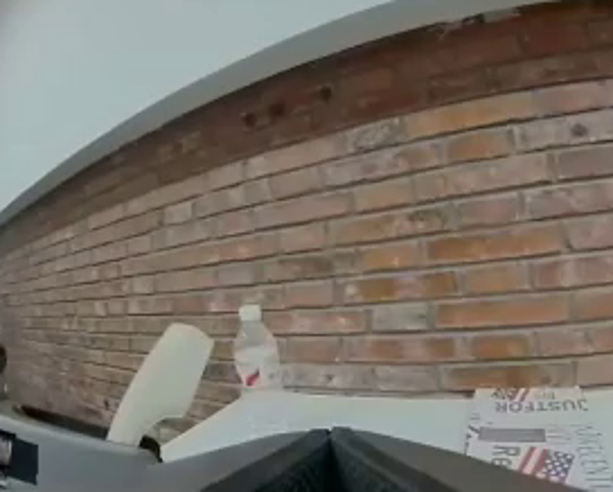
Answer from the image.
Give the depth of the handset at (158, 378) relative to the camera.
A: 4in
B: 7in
B
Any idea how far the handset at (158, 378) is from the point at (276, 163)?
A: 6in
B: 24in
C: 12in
B
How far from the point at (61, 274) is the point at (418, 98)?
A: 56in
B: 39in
A
